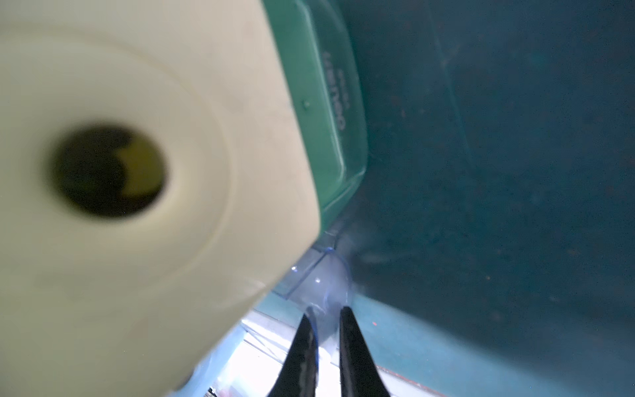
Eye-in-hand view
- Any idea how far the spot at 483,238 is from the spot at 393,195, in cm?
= 2.7
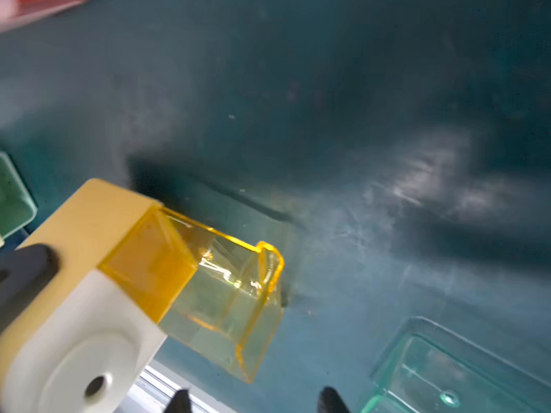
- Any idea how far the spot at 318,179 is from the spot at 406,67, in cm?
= 3.9
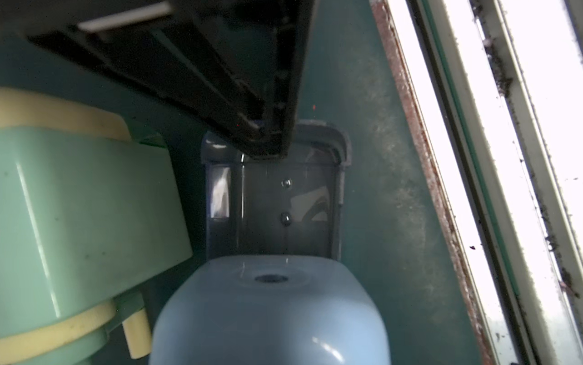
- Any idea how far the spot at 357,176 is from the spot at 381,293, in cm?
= 4.8
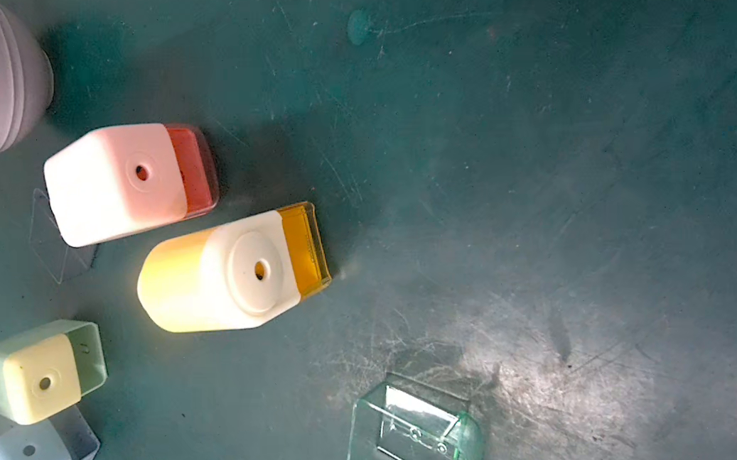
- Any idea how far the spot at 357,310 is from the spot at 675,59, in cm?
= 17.2
